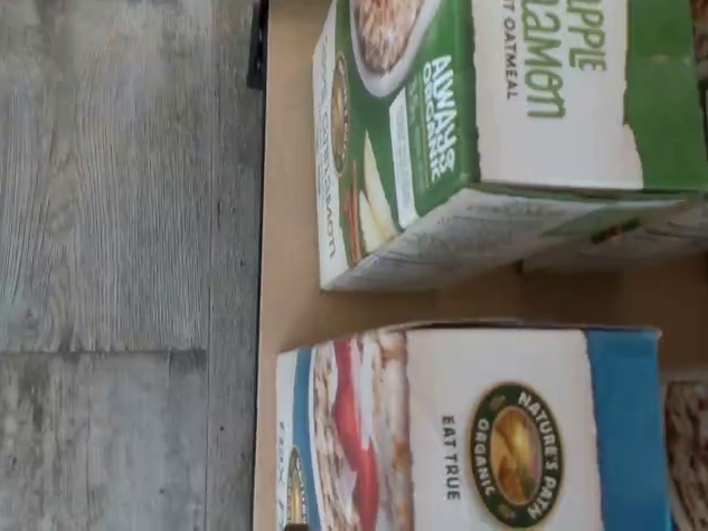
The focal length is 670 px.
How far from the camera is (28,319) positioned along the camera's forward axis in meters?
0.392

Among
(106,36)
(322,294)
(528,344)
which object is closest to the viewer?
(528,344)

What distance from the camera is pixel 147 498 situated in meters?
0.386

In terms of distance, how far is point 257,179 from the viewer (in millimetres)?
431

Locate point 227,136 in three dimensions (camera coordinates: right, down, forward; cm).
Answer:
(-8.0, -8.2, 43.2)

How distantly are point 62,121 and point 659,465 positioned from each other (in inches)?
15.19

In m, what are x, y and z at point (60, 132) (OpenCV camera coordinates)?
(-0.177, -0.080, 0.415)

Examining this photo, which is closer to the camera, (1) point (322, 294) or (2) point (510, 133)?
(2) point (510, 133)

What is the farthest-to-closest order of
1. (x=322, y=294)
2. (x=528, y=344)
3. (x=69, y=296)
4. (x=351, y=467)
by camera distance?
(x=69, y=296) → (x=322, y=294) → (x=351, y=467) → (x=528, y=344)

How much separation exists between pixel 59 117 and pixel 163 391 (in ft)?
0.583

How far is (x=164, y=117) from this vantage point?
42.7 centimetres

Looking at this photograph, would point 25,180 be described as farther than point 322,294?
Yes

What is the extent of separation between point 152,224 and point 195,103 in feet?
0.271

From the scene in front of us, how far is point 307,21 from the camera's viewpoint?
1.214 ft

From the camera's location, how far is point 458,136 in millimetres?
154

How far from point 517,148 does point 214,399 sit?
296mm

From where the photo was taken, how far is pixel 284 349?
0.337 meters

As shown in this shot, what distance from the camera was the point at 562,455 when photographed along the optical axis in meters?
0.142

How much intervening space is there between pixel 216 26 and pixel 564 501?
38.9 cm

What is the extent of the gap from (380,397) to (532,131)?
0.070 metres

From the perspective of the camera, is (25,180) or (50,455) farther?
(25,180)

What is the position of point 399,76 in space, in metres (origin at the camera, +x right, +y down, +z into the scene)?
(0.013, -0.053, 0.192)

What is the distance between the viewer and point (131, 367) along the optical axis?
397mm
